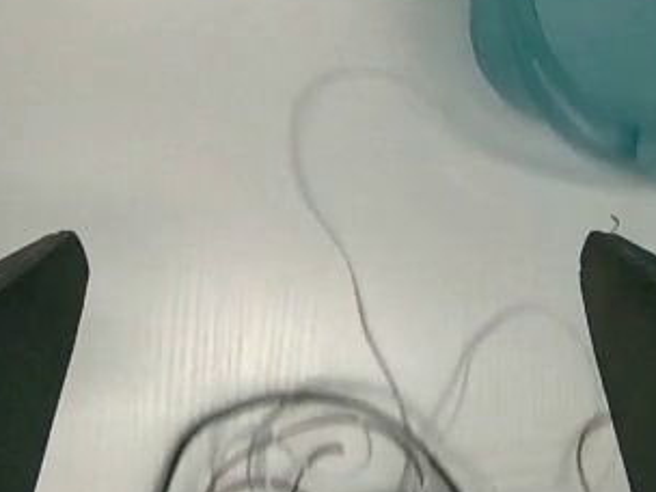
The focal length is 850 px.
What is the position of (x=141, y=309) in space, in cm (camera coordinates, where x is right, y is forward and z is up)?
(-8.5, 37.7, -2.8)

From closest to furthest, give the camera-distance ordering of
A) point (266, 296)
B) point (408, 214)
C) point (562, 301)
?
point (266, 296) < point (408, 214) < point (562, 301)

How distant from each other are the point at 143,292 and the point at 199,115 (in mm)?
85

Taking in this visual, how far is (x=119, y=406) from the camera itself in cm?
37.2

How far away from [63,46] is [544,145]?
25.4 cm

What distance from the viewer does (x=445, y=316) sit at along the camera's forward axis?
0.43 m

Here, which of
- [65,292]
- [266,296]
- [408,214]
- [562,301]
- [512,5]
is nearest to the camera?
[65,292]

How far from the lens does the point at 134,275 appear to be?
376 millimetres

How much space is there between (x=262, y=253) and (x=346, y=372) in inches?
2.76

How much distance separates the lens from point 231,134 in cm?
39.4

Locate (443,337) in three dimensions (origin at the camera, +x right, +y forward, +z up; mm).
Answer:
(55, 430, -46)

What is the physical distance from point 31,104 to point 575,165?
284mm

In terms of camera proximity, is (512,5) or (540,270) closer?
(512,5)

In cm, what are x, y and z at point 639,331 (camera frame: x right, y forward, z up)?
(4.4, 12.3, -1.2)

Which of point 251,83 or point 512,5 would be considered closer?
point 512,5

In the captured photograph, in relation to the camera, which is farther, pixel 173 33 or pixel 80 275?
pixel 173 33

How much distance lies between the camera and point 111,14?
1.232 feet

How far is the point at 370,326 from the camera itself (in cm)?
41.6

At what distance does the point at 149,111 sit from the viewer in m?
0.38

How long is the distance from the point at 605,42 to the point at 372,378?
23.2cm

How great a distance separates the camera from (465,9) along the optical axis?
17.44 inches

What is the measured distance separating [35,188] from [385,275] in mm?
169

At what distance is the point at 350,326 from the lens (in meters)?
0.41
